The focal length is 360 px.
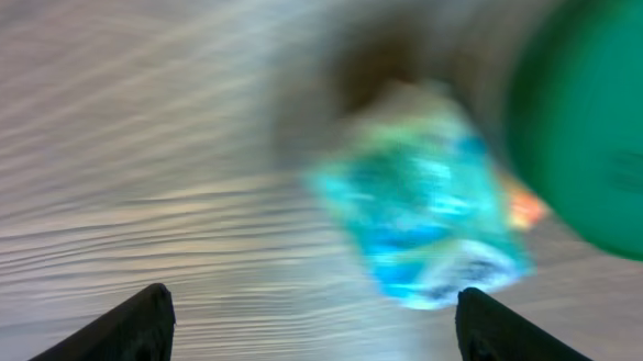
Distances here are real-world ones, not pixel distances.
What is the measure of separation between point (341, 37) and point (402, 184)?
6.8cm

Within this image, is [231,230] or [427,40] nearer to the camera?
[427,40]

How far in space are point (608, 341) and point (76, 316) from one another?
1.078 feet

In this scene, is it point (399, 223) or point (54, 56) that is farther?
point (54, 56)

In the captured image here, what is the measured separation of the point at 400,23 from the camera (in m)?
0.142

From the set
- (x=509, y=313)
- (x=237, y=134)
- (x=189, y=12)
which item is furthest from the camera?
(x=237, y=134)

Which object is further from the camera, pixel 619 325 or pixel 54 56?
pixel 619 325

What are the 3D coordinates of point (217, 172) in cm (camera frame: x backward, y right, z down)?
(-18.1, -5.3, -0.4)

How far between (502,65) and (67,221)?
241 millimetres

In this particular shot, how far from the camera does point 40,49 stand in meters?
0.164

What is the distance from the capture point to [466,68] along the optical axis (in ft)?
0.480

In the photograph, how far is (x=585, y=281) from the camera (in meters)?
0.183

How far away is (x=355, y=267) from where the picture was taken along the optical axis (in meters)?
0.197

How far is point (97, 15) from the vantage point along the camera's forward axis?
0.508 feet

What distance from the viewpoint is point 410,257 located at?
12.8cm

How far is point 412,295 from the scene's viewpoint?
0.134 m

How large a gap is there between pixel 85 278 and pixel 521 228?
0.836ft

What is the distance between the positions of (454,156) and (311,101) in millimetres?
68

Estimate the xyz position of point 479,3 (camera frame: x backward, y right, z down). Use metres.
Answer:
(-0.136, 0.062, -0.069)

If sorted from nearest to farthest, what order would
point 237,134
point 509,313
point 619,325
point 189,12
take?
point 509,313, point 189,12, point 237,134, point 619,325

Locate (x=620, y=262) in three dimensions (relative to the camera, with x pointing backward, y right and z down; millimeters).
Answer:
(-176, 149, 41)

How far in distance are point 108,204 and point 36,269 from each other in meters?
0.080

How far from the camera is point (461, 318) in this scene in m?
0.088
